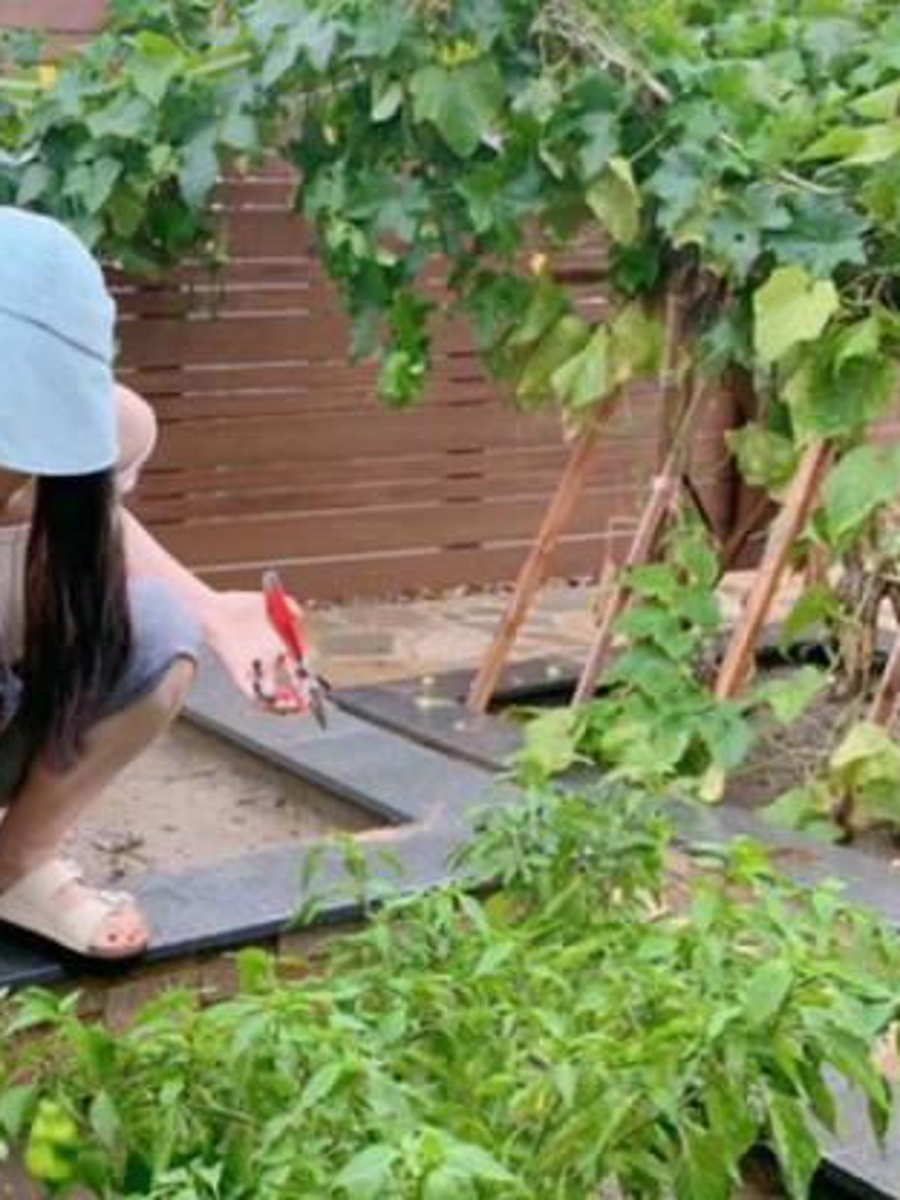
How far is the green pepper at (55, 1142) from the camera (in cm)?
119.8
